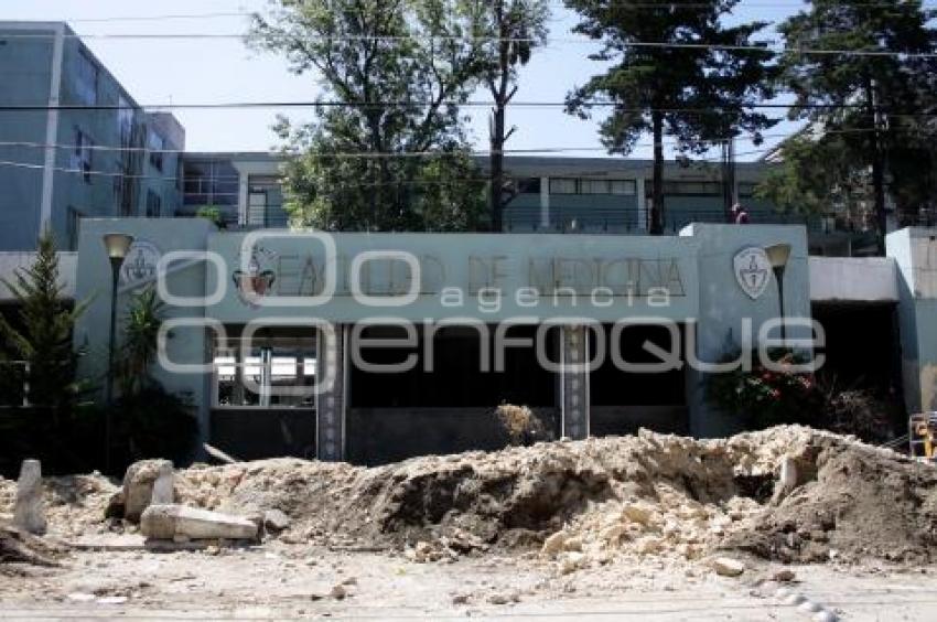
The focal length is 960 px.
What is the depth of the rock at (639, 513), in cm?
1172.7
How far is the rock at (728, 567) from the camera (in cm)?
994.5
